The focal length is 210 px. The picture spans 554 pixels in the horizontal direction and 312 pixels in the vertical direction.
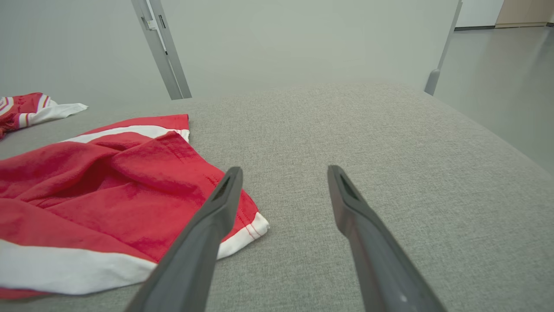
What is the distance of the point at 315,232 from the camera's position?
0.182 meters

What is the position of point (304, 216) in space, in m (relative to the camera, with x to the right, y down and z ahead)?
(0.026, 0.054, 0.192)

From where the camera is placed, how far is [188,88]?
2.471 feet

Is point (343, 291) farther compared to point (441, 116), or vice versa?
point (441, 116)

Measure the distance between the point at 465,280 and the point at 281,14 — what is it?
2.429 ft

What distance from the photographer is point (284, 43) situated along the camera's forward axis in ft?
2.309

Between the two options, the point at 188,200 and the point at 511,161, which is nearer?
the point at 188,200

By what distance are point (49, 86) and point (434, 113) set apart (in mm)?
1087

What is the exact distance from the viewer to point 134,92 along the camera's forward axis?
2.412 ft

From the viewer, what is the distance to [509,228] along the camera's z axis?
17.5cm

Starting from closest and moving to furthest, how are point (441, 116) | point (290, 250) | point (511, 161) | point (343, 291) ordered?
point (343, 291), point (290, 250), point (511, 161), point (441, 116)

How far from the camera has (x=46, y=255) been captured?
6.12 inches

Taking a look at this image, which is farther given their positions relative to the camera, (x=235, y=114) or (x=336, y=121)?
(x=235, y=114)

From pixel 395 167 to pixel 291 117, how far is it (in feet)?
0.523

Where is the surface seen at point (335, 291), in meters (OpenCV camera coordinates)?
(0.043, 0.096, 0.151)

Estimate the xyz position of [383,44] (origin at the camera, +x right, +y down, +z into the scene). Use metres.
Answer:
(0.381, -0.397, 0.746)

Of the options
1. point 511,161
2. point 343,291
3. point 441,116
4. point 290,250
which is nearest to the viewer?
point 343,291

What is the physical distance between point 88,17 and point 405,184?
0.888 m

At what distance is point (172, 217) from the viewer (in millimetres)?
190

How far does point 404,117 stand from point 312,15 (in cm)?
52.8

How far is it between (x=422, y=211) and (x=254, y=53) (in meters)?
0.684

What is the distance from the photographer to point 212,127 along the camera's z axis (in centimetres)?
31.3

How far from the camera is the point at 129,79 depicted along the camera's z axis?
27.92 inches
